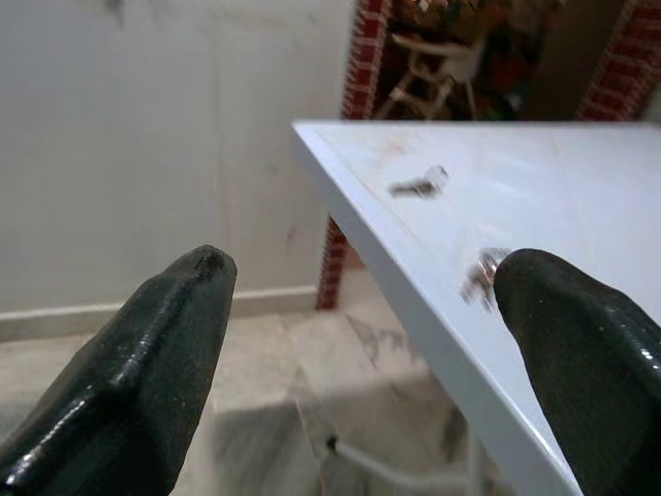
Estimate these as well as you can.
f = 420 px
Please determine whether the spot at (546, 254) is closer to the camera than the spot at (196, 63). Yes.
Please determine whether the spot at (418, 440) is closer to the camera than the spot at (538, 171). No.
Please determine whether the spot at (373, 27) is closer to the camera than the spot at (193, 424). No.
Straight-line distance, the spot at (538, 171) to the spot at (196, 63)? ~71.5 cm.
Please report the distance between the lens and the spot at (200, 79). ~89.8 cm.
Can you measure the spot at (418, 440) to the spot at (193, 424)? ~99.2 cm.
